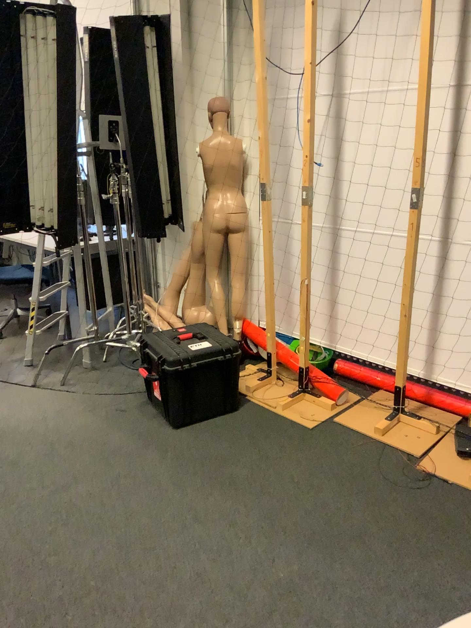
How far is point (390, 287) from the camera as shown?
302 cm

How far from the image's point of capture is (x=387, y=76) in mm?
2732

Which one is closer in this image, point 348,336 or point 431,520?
point 431,520

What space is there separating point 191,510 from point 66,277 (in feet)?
7.17

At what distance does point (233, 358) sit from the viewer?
2.92 meters

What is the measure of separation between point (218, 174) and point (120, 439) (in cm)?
173

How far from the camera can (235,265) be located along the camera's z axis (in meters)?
3.51

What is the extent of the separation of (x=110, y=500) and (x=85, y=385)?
3.96 ft

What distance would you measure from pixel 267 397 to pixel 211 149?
1.59 m

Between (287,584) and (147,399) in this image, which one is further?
(147,399)

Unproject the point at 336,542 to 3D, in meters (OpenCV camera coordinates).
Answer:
(0.39, 0.91, 2.03)

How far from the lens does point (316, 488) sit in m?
2.34

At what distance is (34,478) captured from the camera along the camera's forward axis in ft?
8.03

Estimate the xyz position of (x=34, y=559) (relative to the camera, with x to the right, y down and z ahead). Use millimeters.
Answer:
(-751, 947, 1958)

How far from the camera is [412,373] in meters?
3.04

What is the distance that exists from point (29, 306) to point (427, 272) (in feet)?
7.76

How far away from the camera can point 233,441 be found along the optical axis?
2.72 m

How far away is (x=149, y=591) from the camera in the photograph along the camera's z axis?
1.82m

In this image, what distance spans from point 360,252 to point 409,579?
1.80 meters

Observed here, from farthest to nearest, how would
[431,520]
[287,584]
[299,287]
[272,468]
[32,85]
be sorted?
[32,85], [299,287], [272,468], [431,520], [287,584]

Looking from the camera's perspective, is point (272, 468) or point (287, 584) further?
point (272, 468)

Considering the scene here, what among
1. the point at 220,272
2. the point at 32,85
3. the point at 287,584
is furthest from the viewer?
the point at 220,272

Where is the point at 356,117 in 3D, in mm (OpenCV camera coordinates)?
(683, -1067, 2939)
